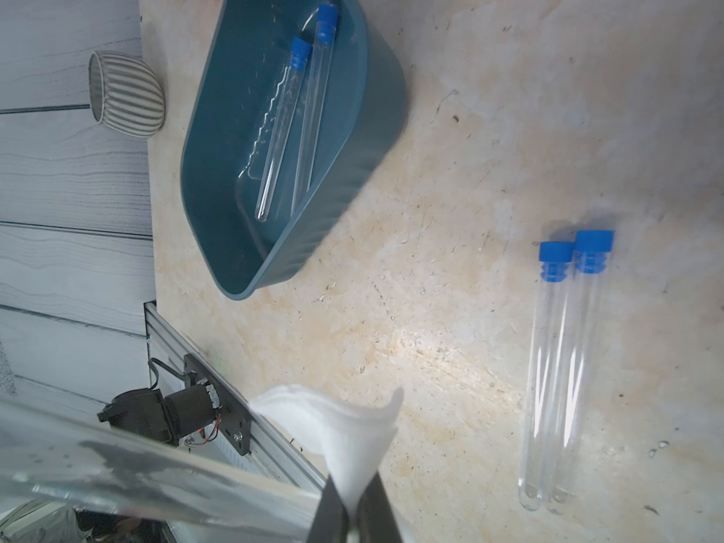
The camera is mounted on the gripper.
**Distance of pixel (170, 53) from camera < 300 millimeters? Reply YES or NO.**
NO

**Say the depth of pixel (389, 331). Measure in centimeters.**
Approximately 25.4 centimeters

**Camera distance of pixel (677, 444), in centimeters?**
Approximately 15.1 centimeters

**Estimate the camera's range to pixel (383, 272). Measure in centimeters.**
Approximately 25.2 centimeters

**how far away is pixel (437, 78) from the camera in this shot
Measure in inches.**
Approximately 8.2 inches

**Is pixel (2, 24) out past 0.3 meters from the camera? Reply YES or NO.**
YES

